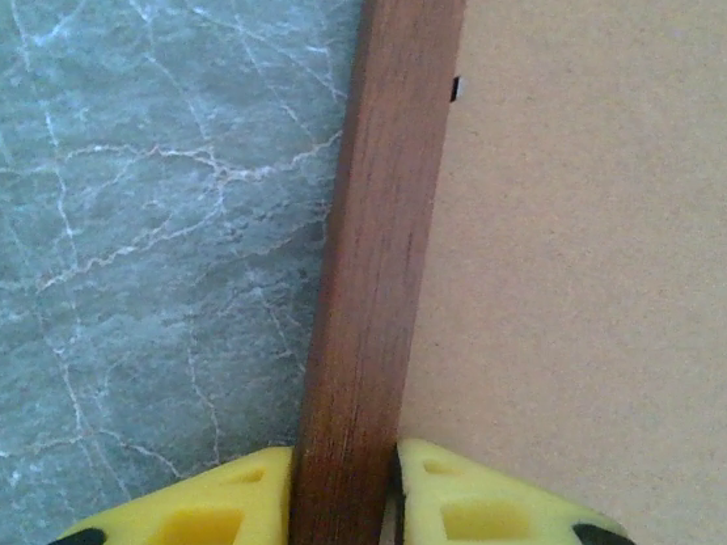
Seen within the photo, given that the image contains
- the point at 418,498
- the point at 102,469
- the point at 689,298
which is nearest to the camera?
the point at 418,498

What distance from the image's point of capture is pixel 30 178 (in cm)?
8.7

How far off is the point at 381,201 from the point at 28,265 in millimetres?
62

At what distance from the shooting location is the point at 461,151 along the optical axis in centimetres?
10.3

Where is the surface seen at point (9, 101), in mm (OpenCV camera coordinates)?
(-60, -29, 85)

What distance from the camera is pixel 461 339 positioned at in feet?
0.344

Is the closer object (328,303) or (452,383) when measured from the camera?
(328,303)

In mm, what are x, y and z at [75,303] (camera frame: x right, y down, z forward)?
(-51, 5, 89)

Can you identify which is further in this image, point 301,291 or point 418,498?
point 301,291

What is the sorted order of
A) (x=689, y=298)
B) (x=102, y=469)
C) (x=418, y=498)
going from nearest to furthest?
(x=418, y=498) < (x=102, y=469) < (x=689, y=298)

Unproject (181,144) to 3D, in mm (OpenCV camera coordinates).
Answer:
(-33, -23, 92)

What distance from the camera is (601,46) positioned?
10.8 cm

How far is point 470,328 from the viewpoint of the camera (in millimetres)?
105

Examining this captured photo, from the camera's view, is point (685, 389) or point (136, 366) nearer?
point (136, 366)

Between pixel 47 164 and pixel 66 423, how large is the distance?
46 mm

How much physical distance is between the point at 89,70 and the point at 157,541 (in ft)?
0.251

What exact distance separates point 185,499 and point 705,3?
0.138m

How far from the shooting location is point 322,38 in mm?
96

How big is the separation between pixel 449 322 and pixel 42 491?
8.2 cm

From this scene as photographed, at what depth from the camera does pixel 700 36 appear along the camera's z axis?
11.2cm

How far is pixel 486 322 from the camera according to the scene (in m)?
0.106

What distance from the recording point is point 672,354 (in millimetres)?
115

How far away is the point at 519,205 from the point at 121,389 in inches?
3.33
